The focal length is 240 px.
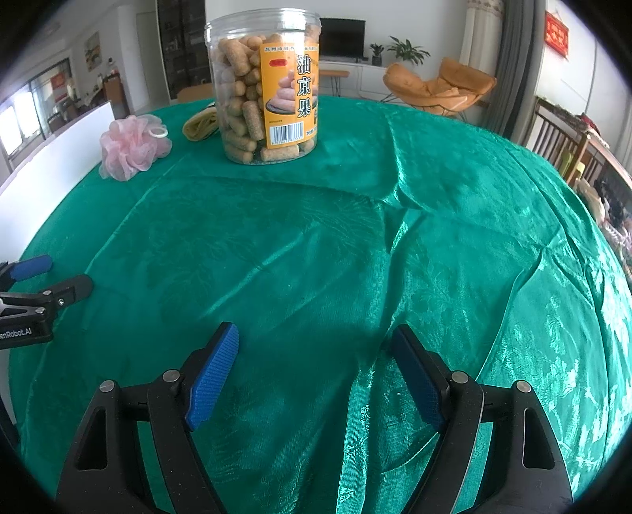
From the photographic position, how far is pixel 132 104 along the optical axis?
7.967 feet

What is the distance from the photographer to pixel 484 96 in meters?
1.485

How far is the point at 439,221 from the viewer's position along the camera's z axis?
173mm

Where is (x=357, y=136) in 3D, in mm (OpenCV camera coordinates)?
(54, -152, 268)

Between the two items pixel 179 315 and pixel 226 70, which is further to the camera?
pixel 226 70

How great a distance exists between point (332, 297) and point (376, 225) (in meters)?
0.067

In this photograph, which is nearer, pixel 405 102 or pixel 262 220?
pixel 262 220

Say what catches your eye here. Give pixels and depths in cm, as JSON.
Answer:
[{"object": "orange label", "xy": [288, 101], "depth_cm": 17.8}, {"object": "tablecloth", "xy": [395, 237], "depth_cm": 16.1}]

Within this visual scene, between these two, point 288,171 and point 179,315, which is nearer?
point 179,315

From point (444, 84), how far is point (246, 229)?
2098 millimetres

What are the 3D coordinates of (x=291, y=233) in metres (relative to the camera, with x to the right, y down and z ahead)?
(-0.014, -0.018, 0.162)

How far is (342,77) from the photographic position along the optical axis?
1951 millimetres

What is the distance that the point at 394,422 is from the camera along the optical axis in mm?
89

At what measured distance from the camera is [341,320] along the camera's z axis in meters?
0.124

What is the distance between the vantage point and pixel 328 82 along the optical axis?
6.614 feet

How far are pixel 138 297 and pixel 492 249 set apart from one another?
0.261 meters

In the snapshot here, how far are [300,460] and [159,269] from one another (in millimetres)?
144

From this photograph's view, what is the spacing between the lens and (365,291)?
13.4cm
